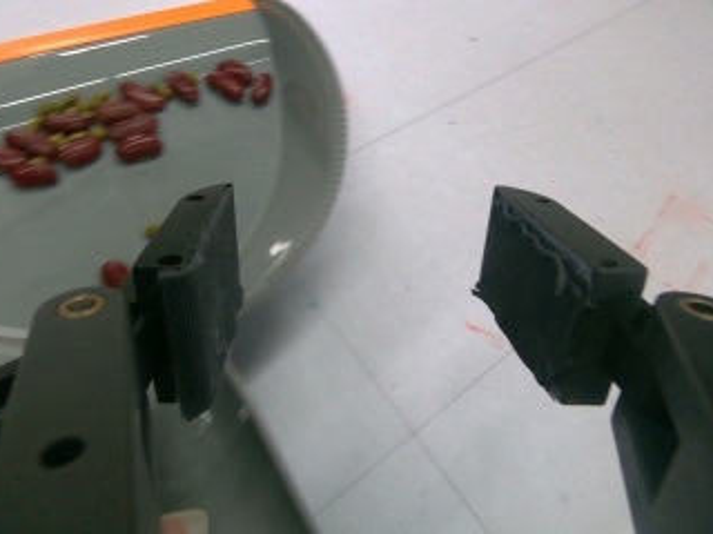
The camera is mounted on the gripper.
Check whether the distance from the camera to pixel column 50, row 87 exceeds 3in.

Yes

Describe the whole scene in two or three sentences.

Two dark gripper fingers reach in from the left and right over a pale surface marked with thin lines and faint reddish smudges. At the upper left is a grey, curved-edged container holding dark red beans and smaller yellow-green ones. Another greyish container or tray is partly visible at the lower left.

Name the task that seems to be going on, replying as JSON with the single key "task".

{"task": "handling or sorting small beans"}

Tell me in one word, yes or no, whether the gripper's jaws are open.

Yes

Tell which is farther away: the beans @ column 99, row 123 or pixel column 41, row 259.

beans @ column 99, row 123

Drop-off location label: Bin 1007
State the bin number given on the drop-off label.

Bin 1007

